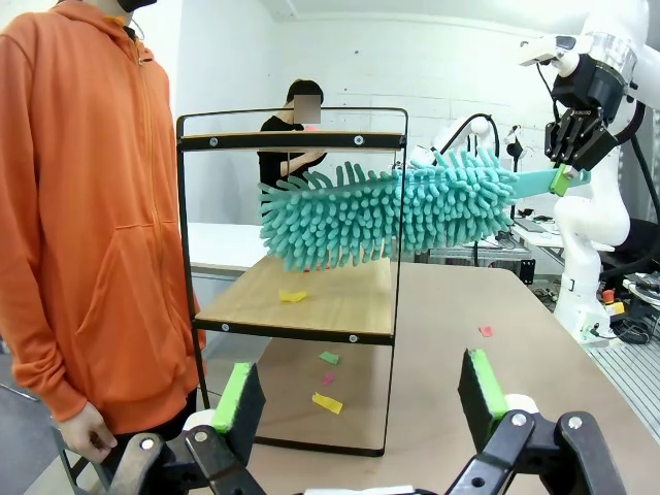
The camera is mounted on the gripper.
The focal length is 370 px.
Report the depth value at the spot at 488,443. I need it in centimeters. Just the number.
8.0

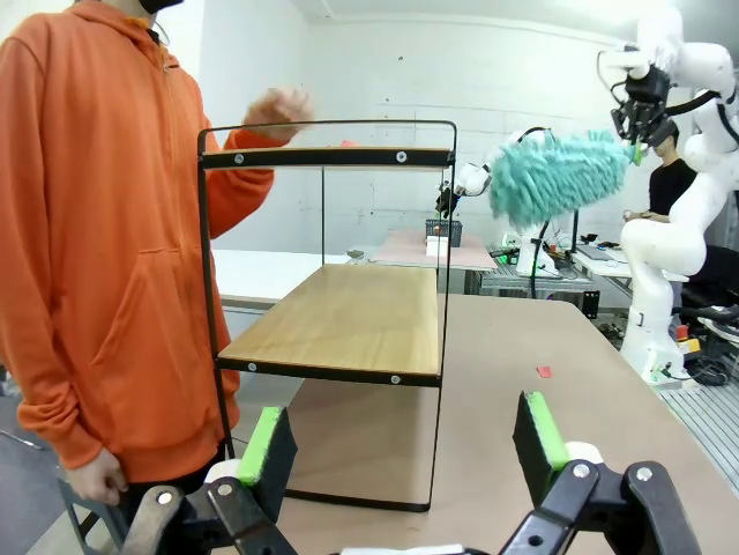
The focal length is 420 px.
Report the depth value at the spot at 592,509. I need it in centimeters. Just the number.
8.1

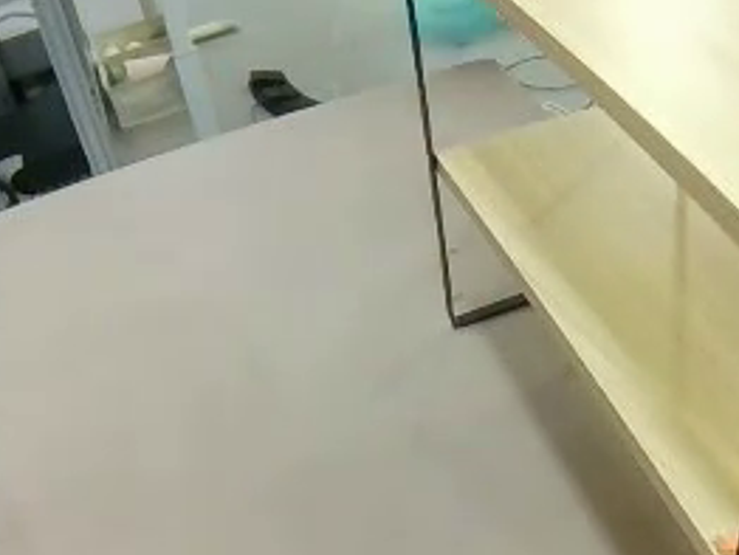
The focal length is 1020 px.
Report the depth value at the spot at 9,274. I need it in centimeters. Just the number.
97.0

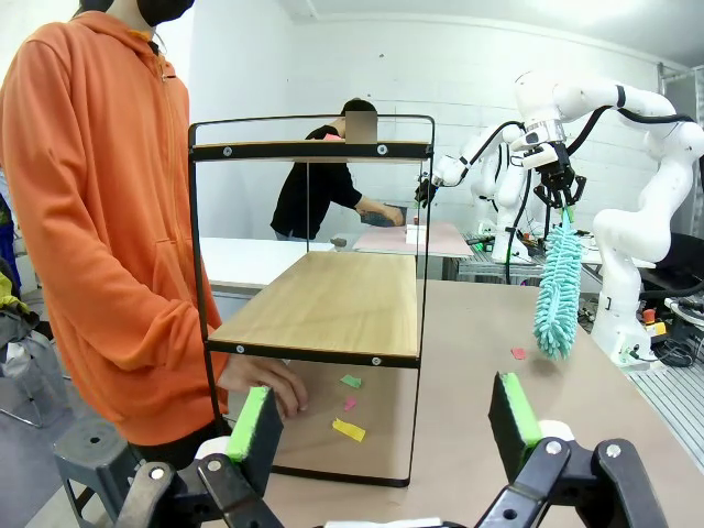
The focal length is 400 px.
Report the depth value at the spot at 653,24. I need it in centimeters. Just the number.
227.5

